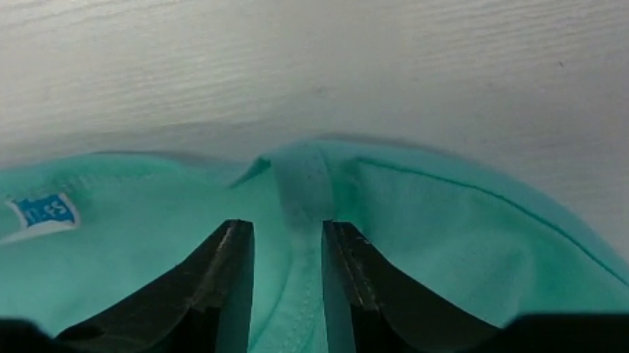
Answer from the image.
The camera is separated from the fabric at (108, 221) by 7.1 inches.
Looking down the gripper's axis, the fingertips are behind the label by 0.8 inches.
I need to move sideways to line up with the label, and the move is 3.1 inches left.
I need to move sideways to line up with the fabric, and the move is 2.3 inches left.
